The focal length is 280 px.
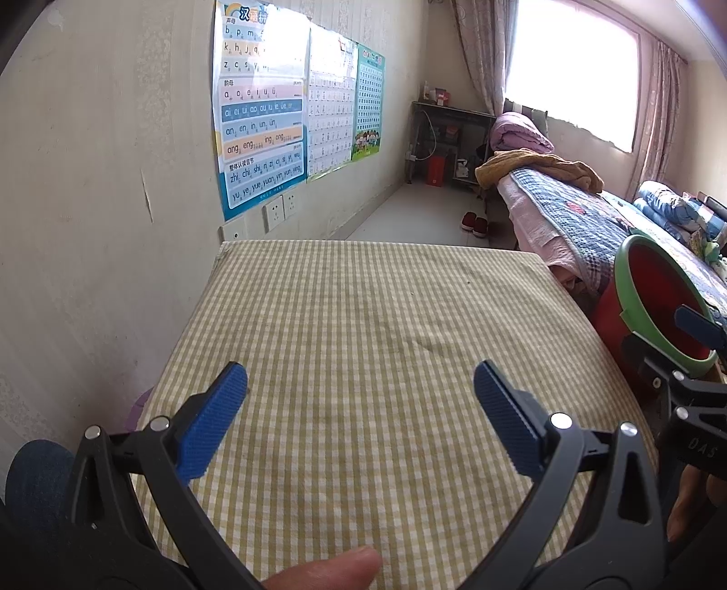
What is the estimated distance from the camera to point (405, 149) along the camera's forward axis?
6.818ft

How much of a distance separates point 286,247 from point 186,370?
250 millimetres

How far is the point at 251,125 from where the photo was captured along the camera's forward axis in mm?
596

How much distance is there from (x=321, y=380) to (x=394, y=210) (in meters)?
1.653

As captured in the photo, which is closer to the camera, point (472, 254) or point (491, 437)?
point (491, 437)

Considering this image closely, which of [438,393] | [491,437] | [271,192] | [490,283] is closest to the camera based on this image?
[491,437]

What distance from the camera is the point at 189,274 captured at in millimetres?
564

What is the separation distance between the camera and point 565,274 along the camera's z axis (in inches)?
15.63

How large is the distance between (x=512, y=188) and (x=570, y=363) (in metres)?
0.980

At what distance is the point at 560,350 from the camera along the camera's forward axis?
0.275 metres

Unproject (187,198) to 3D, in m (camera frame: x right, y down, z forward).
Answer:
(-0.374, -0.187, 0.498)

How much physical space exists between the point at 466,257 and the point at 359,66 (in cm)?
109.0

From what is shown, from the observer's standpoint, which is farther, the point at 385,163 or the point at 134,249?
the point at 385,163

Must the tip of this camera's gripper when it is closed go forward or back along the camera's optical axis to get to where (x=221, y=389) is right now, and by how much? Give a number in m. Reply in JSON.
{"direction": "back", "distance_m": 0.045}

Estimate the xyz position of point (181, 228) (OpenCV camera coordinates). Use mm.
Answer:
(-388, -122, 507)

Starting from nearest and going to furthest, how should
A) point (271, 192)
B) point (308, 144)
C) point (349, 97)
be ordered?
point (271, 192)
point (308, 144)
point (349, 97)

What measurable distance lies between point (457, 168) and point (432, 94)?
76.8 cm

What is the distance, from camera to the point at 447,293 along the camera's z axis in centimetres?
35.5

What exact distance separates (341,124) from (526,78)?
211.1 centimetres

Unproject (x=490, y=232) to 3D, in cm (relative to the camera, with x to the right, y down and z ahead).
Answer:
(74.3, -30.3, 147.4)

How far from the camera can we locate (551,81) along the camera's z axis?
1592mm

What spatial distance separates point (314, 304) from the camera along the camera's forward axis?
1.063ft

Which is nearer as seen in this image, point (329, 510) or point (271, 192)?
point (329, 510)

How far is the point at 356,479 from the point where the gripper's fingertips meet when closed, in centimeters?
11.5

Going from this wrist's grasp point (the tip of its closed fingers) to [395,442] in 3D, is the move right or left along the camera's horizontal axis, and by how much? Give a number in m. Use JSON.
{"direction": "right", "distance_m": 0.027}

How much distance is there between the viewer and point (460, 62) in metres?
1.841

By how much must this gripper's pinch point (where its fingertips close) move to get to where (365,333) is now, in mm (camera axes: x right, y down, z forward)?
(5, 17, 163)
